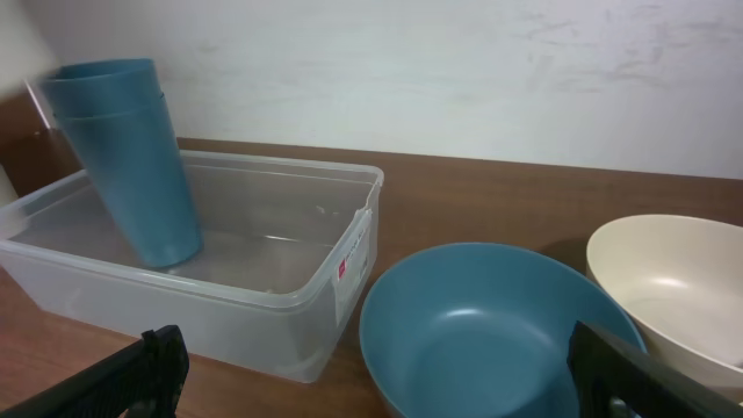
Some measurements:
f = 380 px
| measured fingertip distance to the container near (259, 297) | 147 mm |
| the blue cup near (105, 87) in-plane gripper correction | Left: 212 mm and up: 35 mm |
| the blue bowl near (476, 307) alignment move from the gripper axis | Right: 89 mm and down: 134 mm |
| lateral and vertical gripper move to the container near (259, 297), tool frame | Left: 66 mm and down: 72 mm |
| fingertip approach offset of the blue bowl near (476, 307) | 179 mm |
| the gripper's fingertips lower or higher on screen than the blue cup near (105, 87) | Lower |
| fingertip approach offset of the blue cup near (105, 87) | 238 mm |
